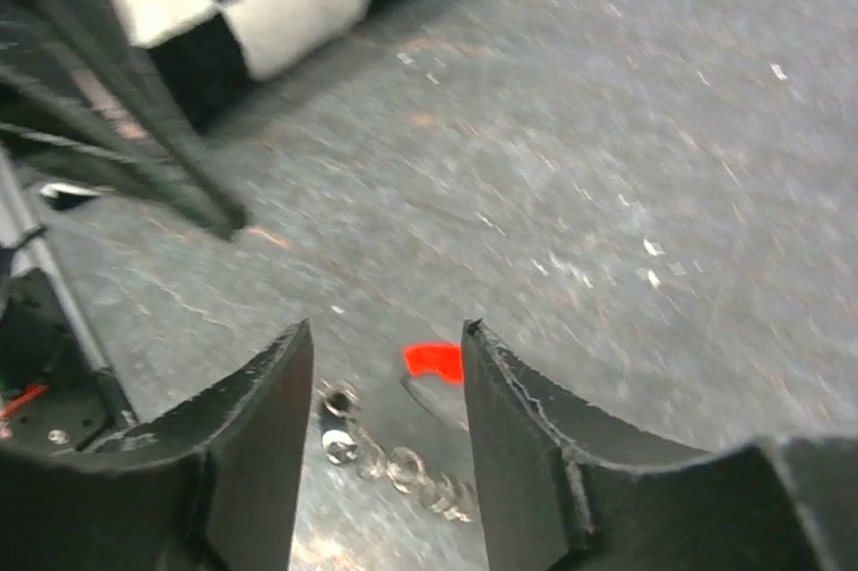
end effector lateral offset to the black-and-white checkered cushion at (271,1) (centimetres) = left: 10.4
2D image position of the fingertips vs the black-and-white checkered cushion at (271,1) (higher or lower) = lower
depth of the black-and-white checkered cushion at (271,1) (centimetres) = 49.8
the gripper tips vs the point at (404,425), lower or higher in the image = higher
